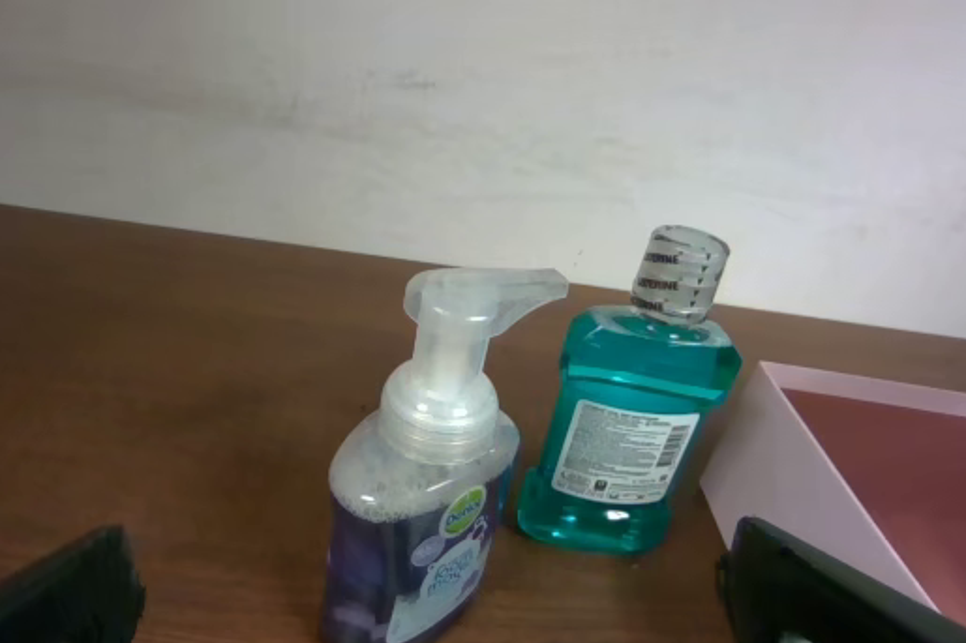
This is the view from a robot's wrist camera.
[request] Counting pixel columns from the left edge, does the teal mouthwash bottle at 649,358 sit in a lower-numbered column than the soap bottle at 424,458?
[reply] no
[request] If pixel rows were numbered from the bottom of the photo upward, which of the soap bottle at 424,458 or the teal mouthwash bottle at 649,358 would sit on a lower-numbered row?
[reply] the soap bottle
[request] If you ran np.flipud on the photo, which side would the teal mouthwash bottle at 649,358 appear on, left or right?
[reply] right
[request] With a dark bar growing down from the image's top, would the soap bottle at 424,458 stay uncovered longer than the teal mouthwash bottle at 649,358?
[reply] yes
